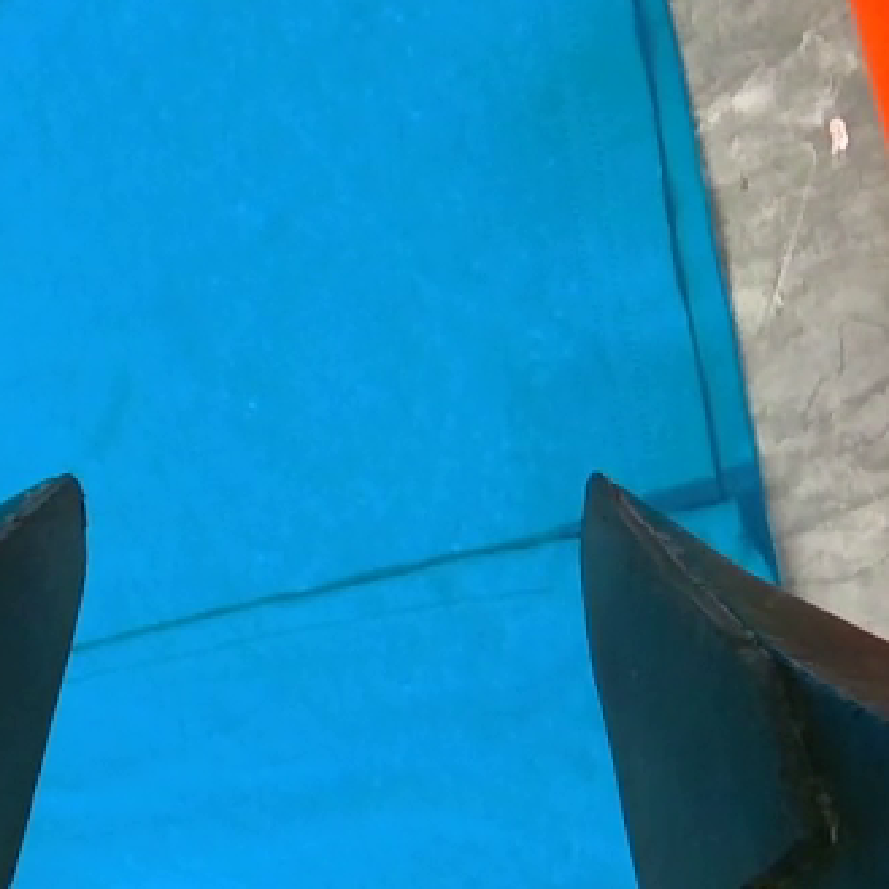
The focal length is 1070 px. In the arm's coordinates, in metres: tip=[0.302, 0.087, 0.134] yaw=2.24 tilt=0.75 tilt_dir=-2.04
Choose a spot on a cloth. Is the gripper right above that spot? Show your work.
Cloth: at (255, 193)
Spot straight below the gripper: (531, 355)
Gap right in the image ~ -0.074 m
Gap up in the image ~ 0.039 m
Image right, in the arm's axes = (cos(yaw), sin(yaw)) = (cos(2.24), sin(2.24)) = (-0.620, 0.784)
Image up, in the arm's axes = (-sin(yaw), cos(yaw)) = (-0.784, -0.620)
Move = gap right * image right + gap up * image up = -0.074 * (-0.620, 0.784) + 0.039 * (-0.784, -0.620) = (0.015, -0.082) m
Target = tip + move = (0.302, 0.087) + (0.015, -0.082) = (0.317, 0.005) m
Length of the move = sqrt(0.015**2 + (-0.082)**2) = 0.083 m
Lined up (within 0.02 m)? 0.083 >= 0.02, so no
